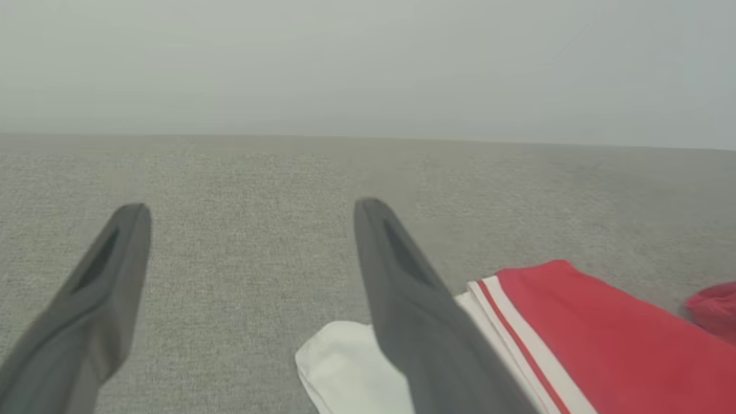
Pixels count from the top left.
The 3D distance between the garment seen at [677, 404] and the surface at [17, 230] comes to 35.3 cm.
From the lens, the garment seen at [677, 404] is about 24.6 cm away.
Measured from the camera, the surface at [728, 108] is 82.1 cm away.
